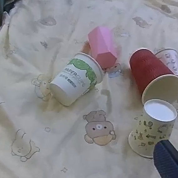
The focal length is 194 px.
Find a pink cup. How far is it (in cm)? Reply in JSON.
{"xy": [102, 47], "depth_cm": 41.7}
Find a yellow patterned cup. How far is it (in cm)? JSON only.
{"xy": [152, 129], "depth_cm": 24.9}
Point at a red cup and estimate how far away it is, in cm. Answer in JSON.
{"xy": [154, 75], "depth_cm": 32.0}
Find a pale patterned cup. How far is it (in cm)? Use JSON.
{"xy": [172, 61], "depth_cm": 38.4}
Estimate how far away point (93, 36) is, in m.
0.453
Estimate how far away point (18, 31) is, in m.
0.446
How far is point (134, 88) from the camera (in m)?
0.385
